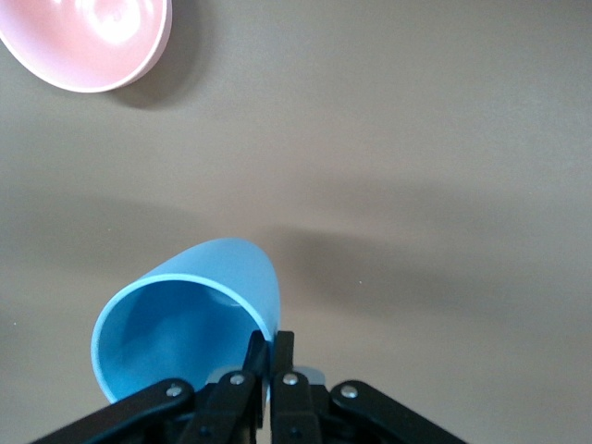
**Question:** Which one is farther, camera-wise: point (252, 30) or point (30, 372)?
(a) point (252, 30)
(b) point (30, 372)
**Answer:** (b) point (30, 372)

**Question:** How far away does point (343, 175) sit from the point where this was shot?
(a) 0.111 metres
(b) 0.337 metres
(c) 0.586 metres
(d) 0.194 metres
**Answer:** (b) 0.337 metres

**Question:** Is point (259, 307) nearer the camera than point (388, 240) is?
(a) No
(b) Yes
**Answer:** (b) Yes

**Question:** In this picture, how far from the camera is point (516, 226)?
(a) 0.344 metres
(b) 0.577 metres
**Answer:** (a) 0.344 metres

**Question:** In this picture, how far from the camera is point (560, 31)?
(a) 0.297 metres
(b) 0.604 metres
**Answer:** (a) 0.297 metres

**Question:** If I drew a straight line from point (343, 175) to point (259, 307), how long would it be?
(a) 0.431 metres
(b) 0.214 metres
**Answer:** (b) 0.214 metres

